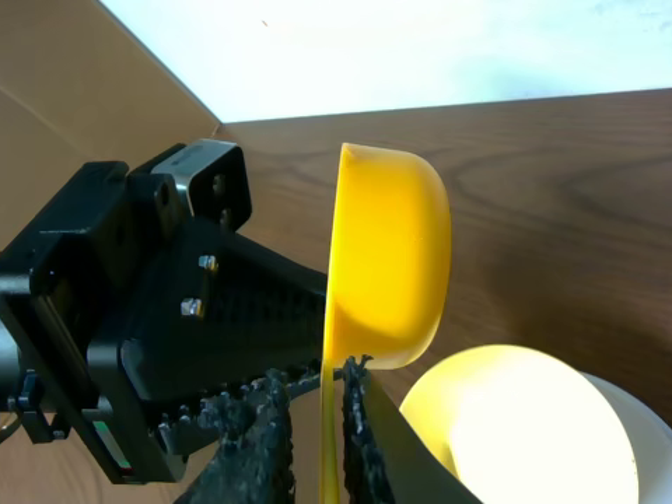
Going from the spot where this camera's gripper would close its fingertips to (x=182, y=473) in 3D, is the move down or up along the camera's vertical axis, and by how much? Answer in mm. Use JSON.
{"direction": "down", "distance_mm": 40}

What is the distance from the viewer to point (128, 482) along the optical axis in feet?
0.494

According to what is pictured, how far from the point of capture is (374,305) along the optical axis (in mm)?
105

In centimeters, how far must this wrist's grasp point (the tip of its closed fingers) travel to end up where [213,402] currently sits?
4.8

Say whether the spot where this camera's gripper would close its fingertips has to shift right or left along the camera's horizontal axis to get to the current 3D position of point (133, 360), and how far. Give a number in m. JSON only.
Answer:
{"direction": "left", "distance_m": 0.043}

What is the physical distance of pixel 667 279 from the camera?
314mm

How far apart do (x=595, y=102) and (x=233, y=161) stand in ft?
1.227

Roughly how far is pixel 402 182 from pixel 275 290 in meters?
0.056

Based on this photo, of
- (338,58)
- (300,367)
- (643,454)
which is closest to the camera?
(300,367)

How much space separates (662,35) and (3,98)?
0.848m

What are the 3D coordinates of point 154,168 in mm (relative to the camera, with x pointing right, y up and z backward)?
(-70, 32, -170)

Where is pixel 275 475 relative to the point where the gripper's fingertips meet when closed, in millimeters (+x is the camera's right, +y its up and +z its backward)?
(-1, 3, 32)

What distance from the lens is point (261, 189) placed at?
2.255 ft

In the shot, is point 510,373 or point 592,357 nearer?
point 510,373

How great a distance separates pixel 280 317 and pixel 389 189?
52 millimetres

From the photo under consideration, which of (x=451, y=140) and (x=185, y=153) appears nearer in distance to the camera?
(x=185, y=153)

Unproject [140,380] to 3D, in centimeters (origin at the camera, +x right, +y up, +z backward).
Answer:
(-5.1, -3.3, -11.4)

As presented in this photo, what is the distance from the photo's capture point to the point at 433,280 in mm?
110

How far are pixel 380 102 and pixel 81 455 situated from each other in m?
0.611

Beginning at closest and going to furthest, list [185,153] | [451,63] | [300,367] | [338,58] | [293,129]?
[300,367] < [185,153] < [451,63] < [338,58] < [293,129]

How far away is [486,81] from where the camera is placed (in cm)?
48.3

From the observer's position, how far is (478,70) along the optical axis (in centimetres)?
47.4

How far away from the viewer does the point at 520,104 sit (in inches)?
18.75

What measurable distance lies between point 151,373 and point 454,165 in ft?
1.386

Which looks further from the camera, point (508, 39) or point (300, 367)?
point (508, 39)

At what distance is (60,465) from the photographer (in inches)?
23.19

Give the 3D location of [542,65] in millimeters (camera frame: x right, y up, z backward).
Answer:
(189, 172, -431)
